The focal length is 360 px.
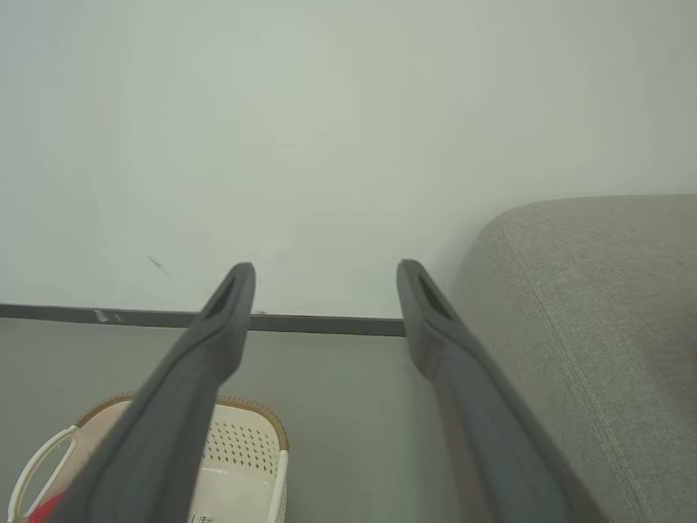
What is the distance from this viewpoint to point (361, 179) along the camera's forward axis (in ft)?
1.733

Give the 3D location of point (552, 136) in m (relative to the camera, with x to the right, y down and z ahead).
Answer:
(0.257, -0.158, 0.474)

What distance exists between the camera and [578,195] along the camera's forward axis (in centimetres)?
52.1

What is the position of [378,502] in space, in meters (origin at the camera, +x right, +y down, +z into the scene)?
(0.042, 0.334, 0.498)

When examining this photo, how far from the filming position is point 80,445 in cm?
41.9

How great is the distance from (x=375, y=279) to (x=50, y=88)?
59.6 centimetres

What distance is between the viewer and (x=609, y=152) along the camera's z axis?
48.1 centimetres

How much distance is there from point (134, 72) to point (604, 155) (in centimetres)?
63.3

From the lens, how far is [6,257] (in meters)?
0.685

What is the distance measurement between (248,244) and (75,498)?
23.25 inches

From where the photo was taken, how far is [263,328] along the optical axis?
0.745 meters

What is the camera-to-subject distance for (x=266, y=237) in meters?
0.607

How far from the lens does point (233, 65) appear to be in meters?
0.441

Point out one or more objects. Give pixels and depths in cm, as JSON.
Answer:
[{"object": "basket", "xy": [248, 442], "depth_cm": 48.4}]

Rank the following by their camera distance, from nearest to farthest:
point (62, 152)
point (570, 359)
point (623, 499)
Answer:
point (623, 499), point (570, 359), point (62, 152)

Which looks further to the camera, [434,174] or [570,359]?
[434,174]

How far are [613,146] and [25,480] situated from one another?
2.649 feet

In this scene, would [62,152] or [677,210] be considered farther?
[62,152]
